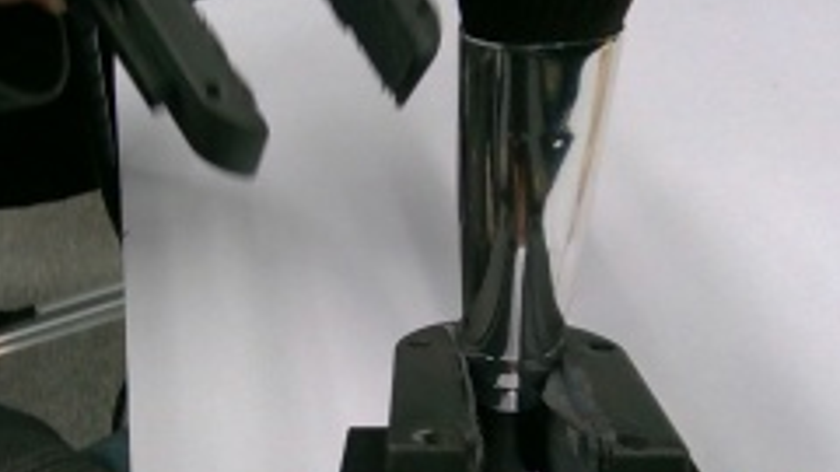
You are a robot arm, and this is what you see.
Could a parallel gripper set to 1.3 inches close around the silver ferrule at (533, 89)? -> yes
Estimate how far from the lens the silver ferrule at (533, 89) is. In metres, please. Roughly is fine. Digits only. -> 0.07
